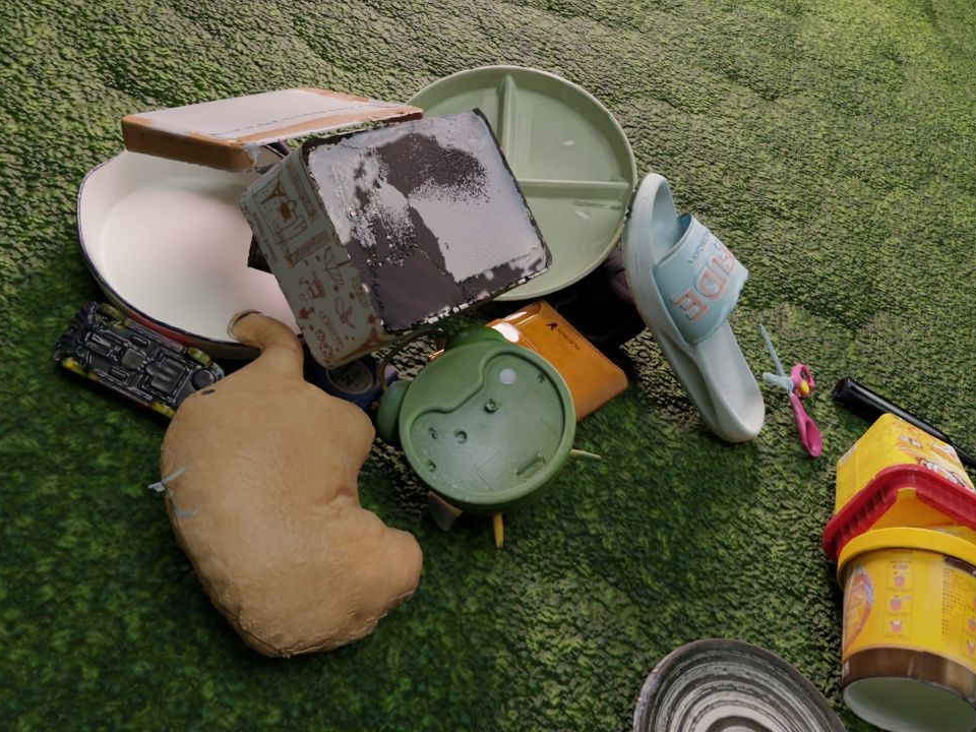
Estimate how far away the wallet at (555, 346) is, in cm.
72.4
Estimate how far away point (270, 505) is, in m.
0.515
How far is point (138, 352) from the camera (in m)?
0.586
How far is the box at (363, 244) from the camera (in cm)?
63.4
